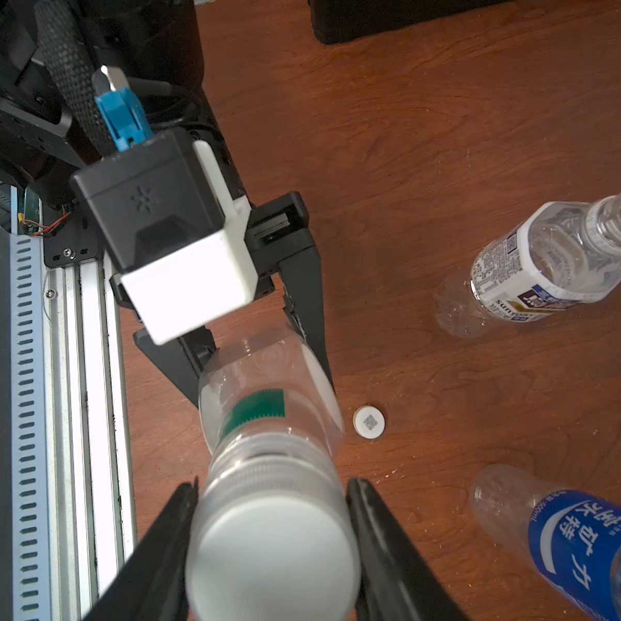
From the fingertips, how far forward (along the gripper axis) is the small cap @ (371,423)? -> Something like 8.1 inches.
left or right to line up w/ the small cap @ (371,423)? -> Confirmed: right.
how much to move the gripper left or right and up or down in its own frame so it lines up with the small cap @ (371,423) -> Move 3.7 inches to the right and 6.8 inches down.
